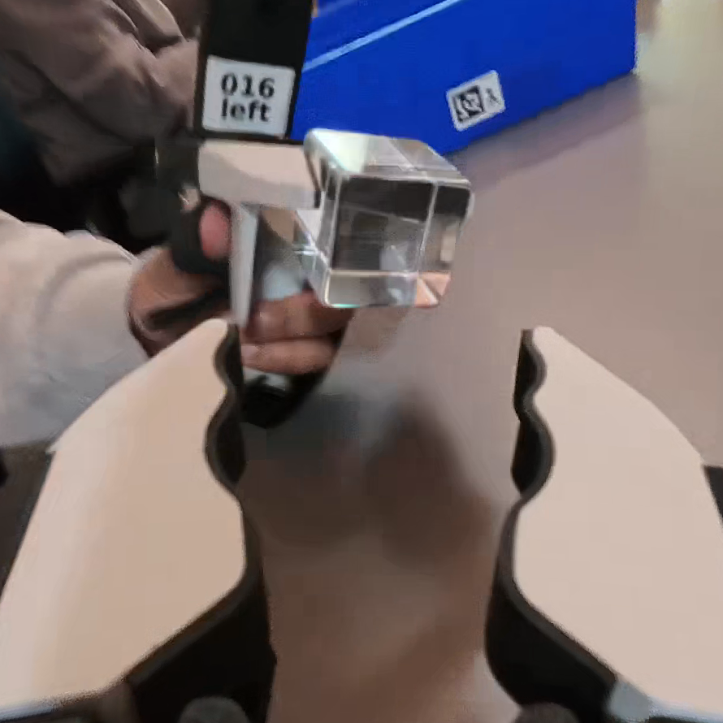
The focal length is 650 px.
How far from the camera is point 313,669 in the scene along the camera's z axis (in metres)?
0.213

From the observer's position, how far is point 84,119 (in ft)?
3.523

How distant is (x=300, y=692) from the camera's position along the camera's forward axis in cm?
20.9

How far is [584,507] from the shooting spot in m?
0.084

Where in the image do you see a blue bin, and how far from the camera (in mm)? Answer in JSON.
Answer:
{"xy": [489, 33], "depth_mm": 461}

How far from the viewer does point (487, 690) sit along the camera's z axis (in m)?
0.187

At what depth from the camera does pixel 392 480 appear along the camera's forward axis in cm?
26.6

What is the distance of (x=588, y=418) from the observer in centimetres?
10.0
